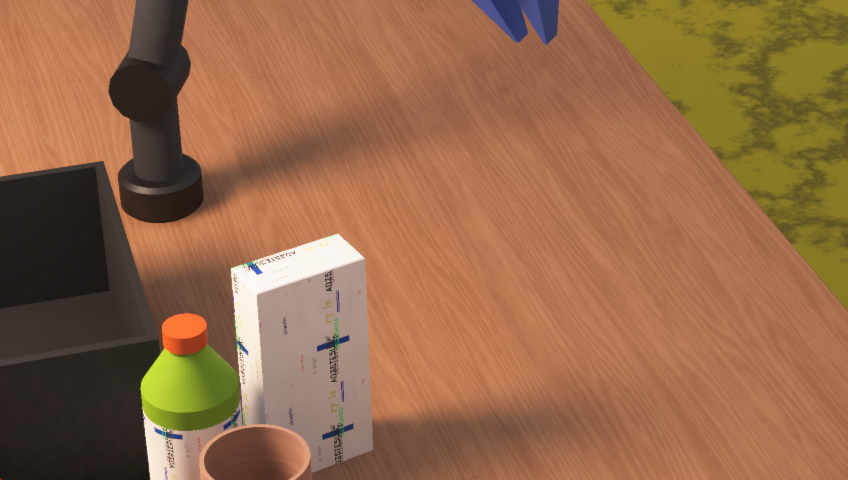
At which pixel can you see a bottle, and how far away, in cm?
[186, 399], 148.3 cm

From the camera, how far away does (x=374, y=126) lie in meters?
2.035

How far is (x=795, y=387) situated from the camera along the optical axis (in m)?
1.676

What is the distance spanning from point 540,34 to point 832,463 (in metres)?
0.413

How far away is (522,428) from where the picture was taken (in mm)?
1640

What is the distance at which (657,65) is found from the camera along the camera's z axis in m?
3.943

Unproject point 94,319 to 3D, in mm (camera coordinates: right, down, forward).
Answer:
(-264, 64, 1770)

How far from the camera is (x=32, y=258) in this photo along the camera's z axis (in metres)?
1.770

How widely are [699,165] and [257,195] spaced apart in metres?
0.392

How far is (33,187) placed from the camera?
5.700 feet

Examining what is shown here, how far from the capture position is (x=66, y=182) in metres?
1.743

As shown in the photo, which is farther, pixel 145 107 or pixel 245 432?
pixel 145 107

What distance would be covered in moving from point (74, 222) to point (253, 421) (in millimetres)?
284

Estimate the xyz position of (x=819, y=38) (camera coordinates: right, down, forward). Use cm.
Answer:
(71.9, -36.6, 401.8)

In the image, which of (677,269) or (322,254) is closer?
(322,254)

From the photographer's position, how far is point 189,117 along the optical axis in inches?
80.99

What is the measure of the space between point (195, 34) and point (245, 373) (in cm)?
71.5

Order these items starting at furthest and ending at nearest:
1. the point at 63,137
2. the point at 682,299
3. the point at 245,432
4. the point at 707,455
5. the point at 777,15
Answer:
the point at 777,15 → the point at 63,137 → the point at 682,299 → the point at 707,455 → the point at 245,432
